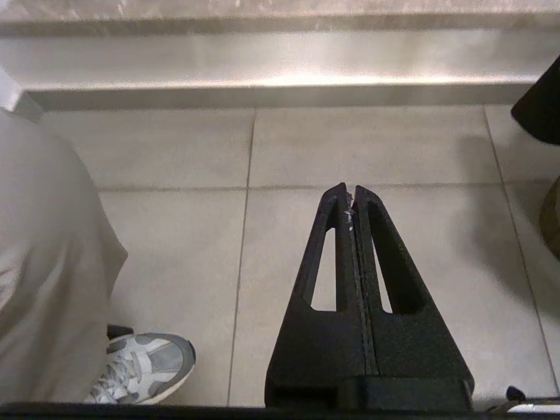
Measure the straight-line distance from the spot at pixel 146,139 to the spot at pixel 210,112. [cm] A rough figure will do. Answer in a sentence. The direct distance between the spot at pixel 146,139 and the spot at pixel 210,112 works out to 17cm.
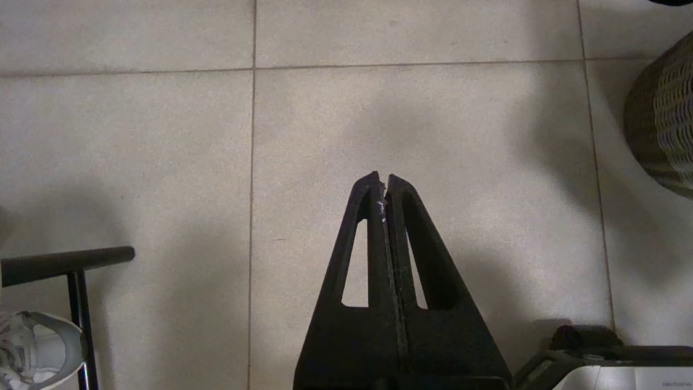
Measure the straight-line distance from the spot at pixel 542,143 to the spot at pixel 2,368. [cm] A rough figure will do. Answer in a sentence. The direct distance between the spot at pixel 542,143 and the spot at pixel 2,368 works out to 80cm.
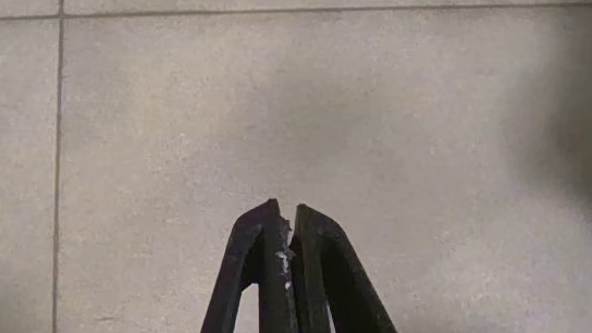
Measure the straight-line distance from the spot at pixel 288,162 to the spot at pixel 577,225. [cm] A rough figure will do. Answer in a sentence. The direct distance between the spot at pixel 288,162 and the spot at pixel 577,225 works out to 28cm.
